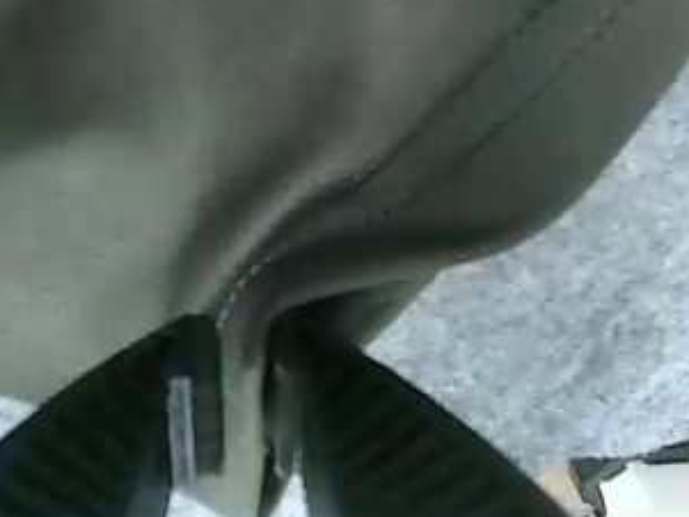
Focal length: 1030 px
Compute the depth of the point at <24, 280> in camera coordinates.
Approximately 5.3 inches
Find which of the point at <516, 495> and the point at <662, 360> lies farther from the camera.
The point at <662, 360>
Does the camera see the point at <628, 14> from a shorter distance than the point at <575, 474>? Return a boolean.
True
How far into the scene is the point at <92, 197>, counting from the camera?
Approximately 5.1 inches
